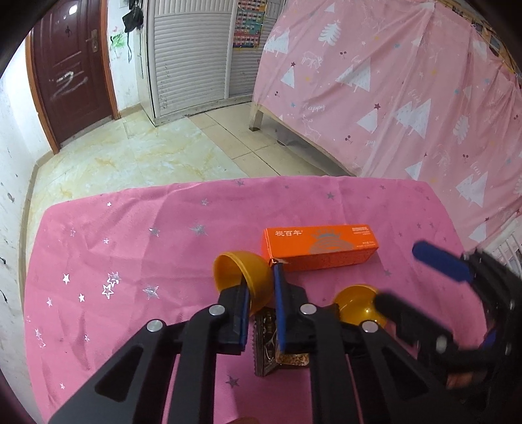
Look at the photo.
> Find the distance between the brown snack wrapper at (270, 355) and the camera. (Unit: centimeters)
Around 10.3 cm.
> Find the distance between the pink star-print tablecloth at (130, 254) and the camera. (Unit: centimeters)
Around 13.1 cm.
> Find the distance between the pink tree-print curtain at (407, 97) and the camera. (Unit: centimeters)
Around 65.9 cm.
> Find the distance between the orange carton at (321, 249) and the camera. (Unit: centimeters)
Around 13.2 cm.
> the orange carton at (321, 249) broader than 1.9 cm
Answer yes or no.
Yes.
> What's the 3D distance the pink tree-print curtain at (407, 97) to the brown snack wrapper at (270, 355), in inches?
Around 45.5 in.
